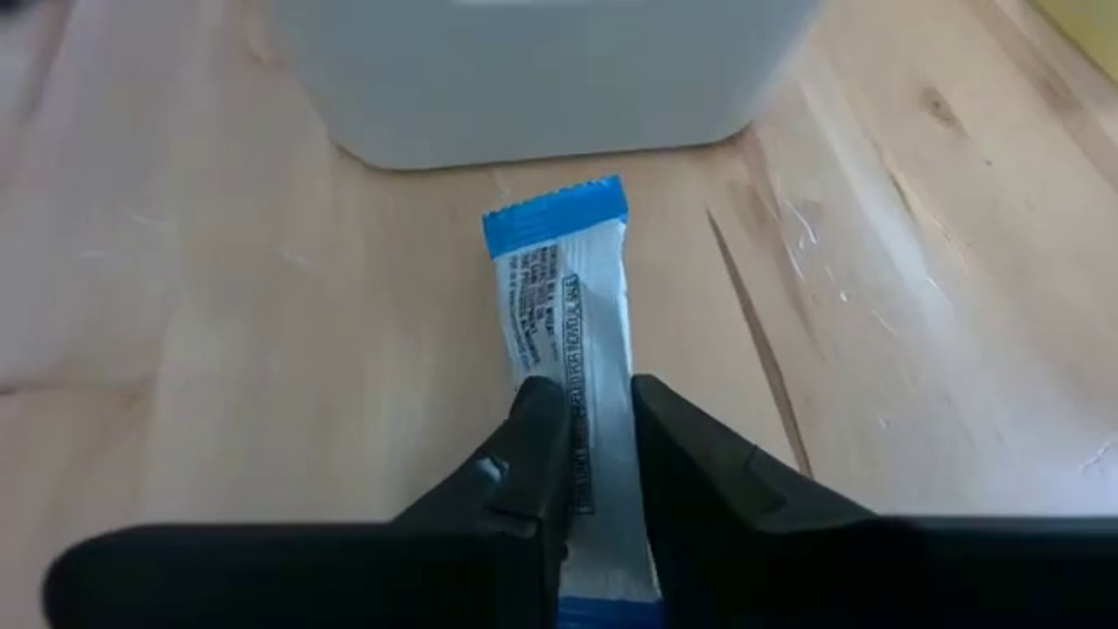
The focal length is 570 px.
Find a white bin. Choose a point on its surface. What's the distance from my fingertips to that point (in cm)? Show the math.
Where the fingertips would meet: at (609, 405), depth ≈ 10.9 cm
White bin: at (451, 81), depth ≈ 12.3 cm
Ahead = object depth − fingertip depth = 12.3 − 10.9 = 1.4 cm
Right of the fingertips ≈ -3.3 cm
Down from the fingertips ≈ -6.8 cm
Distance = √(ahead² + right² + down²) = √(1.4² + (-3.3)² + (-6.8)²) = 7.7 cm
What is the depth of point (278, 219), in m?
0.141
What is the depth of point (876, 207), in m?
0.152
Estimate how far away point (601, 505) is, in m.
0.095
